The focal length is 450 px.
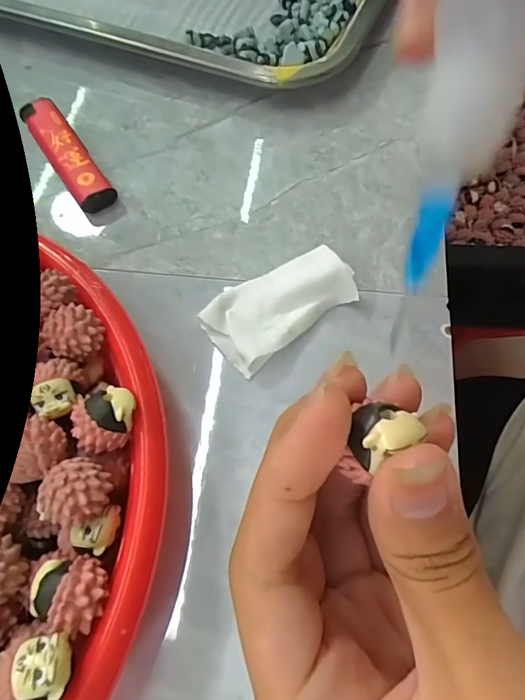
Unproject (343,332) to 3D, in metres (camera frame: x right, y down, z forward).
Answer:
(0.034, -0.007, 0.191)

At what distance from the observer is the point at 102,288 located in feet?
0.555

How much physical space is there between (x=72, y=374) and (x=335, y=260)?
0.110 meters

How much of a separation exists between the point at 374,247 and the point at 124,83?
0.174 meters

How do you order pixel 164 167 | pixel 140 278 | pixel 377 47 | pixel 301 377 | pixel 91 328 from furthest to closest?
pixel 377 47 → pixel 164 167 → pixel 140 278 → pixel 301 377 → pixel 91 328

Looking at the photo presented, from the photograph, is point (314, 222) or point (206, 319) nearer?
point (206, 319)

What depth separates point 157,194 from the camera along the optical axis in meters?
0.224

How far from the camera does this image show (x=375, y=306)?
0.640ft

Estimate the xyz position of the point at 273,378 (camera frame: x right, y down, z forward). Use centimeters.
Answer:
(0.5, 1.1, 18.2)

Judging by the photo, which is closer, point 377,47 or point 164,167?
point 164,167

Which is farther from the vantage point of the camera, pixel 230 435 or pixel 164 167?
pixel 164 167

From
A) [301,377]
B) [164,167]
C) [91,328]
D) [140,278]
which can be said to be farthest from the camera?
[164,167]

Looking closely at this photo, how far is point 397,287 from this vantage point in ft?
0.649

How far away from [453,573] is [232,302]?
13.2cm

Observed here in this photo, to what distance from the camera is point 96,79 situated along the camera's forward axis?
264 millimetres

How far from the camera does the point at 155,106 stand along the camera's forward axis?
249 millimetres

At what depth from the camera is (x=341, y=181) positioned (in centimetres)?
22.4

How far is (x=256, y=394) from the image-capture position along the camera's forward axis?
0.591 ft

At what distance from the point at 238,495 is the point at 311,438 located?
3.30 inches

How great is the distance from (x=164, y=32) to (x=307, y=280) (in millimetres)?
207

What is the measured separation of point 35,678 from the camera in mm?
110

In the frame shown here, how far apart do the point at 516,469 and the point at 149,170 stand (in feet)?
0.935

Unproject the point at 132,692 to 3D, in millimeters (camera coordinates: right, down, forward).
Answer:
(-40, 107, 141)
